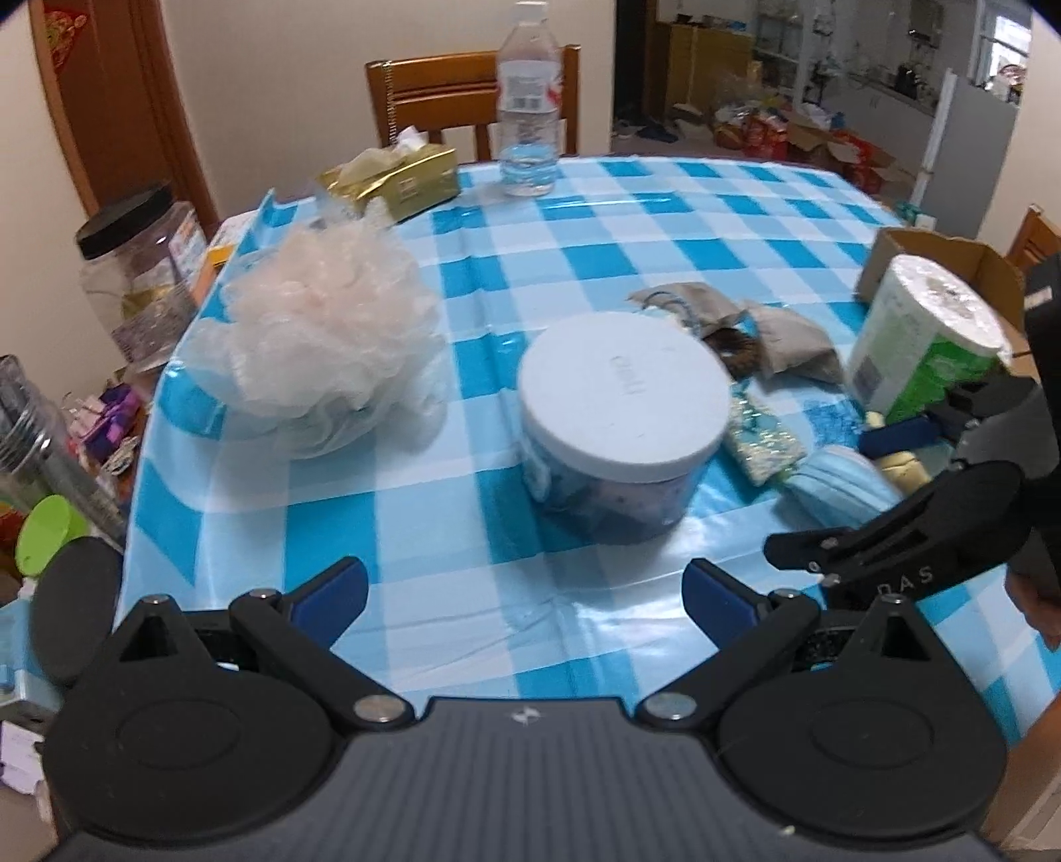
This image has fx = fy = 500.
Given that the white-lidded jar @ (x=624, y=402) won't move, must the blue face mask @ (x=837, y=486) go left or right to reach it?
a. right
b. left
Answer: b
Is the white-lidded jar @ (x=624, y=402) narrow enough for the jaws at an opening of 44 mm?
a. No
b. Yes
Answer: a
To get to the grey cloth @ (x=797, y=345), must the white-lidded jar @ (x=624, y=402) move right or left in the picture?
a. right
b. left
Answer: a
With respect to the picture, does the grey cloth @ (x=797, y=345) head down or up to reach the blue face mask @ (x=837, y=486)?
a. down
b. up
Answer: a
